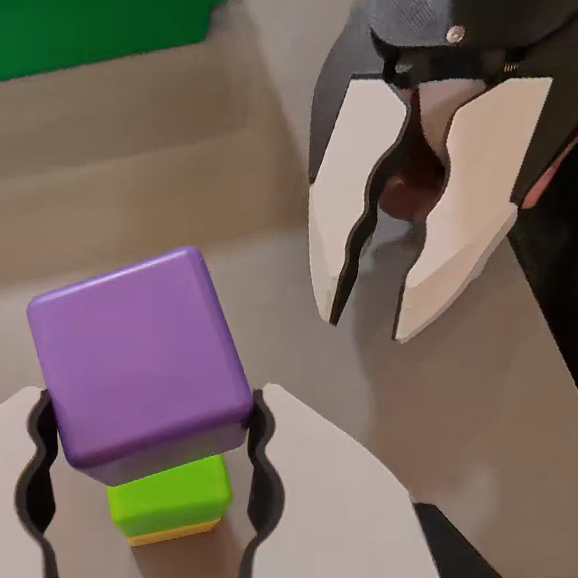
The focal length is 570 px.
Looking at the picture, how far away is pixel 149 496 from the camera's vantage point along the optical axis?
17.2 centimetres

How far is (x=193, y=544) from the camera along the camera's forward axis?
24.3 centimetres

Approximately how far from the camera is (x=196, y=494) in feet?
0.578

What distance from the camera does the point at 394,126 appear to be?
25.1 cm

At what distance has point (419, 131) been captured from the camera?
0.944 ft

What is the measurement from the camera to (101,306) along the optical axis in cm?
12.2

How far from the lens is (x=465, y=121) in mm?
242

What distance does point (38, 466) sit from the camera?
0.293 ft

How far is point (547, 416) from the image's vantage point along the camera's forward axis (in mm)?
313
